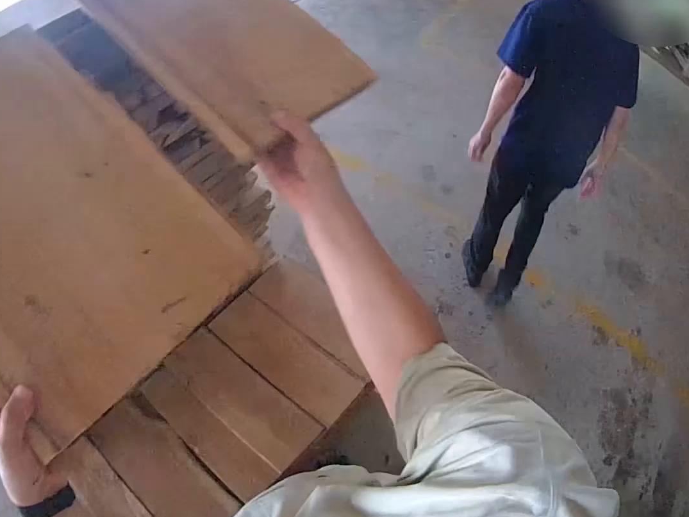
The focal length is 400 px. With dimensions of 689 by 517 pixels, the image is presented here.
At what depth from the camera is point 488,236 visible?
179.9cm

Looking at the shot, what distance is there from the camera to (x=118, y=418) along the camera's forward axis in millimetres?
965

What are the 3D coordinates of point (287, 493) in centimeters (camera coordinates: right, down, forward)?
(-5.4, 30.5, 44.6)

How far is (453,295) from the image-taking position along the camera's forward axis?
1.964 m

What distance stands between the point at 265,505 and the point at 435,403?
0.908ft

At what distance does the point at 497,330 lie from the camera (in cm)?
190.8

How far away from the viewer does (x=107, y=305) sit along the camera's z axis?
0.993ft

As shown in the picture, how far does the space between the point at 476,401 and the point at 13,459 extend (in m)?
0.401

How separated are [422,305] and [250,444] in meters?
0.774

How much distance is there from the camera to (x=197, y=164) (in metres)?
0.802

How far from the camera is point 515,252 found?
1780mm

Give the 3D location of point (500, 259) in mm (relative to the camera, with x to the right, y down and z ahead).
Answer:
(776, 11, 1839)

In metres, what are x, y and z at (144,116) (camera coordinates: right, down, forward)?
(-0.354, -0.261, 0.617)

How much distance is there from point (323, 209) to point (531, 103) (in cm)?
116.3

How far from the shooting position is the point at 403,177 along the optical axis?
2.506 metres

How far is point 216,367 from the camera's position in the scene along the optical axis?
1081 millimetres
